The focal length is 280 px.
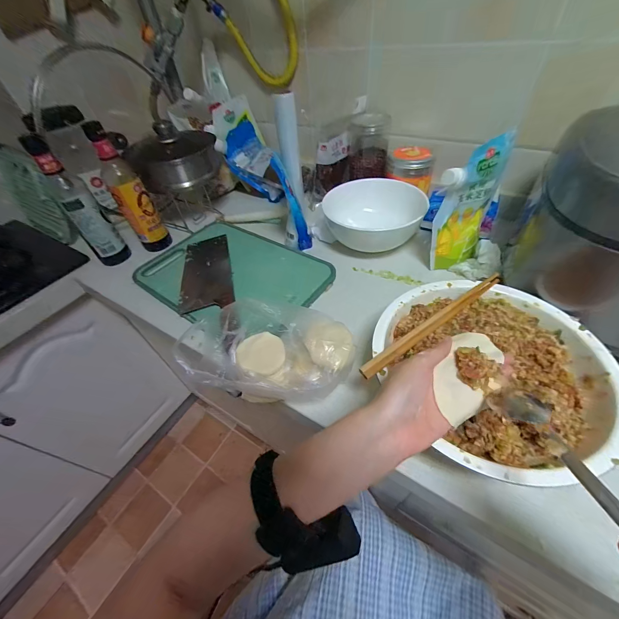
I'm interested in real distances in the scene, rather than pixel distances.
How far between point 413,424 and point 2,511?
972 mm

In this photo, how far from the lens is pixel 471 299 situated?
365 millimetres

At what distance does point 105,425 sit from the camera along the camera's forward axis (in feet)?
2.668

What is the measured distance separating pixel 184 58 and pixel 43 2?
11.81 inches

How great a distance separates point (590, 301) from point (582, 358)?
7.9 cm

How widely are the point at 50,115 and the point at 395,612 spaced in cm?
105.3

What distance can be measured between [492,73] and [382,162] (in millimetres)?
230

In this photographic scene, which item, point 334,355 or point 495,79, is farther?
point 495,79

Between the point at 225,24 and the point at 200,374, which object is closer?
the point at 200,374

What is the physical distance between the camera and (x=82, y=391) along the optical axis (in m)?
0.733

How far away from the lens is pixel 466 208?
0.479 metres

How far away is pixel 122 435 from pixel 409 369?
0.974 metres

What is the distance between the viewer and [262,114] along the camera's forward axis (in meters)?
0.788

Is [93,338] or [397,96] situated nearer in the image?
[397,96]

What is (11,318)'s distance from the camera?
0.527 meters

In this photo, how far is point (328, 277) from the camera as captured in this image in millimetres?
533

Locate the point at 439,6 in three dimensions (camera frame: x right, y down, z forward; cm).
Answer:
(22.4, -52.1, 48.8)

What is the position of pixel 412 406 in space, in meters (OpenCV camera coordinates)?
(0.083, 0.078, 0.229)

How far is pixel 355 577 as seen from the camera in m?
0.425

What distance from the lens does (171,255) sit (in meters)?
0.624

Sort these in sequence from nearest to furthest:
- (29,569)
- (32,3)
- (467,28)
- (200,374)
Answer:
(200,374) → (467,28) → (32,3) → (29,569)

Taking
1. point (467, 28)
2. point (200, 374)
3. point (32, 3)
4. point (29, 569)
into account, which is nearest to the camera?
point (200, 374)

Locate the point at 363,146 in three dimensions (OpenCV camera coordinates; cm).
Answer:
(11.9, -35.8, 62.2)
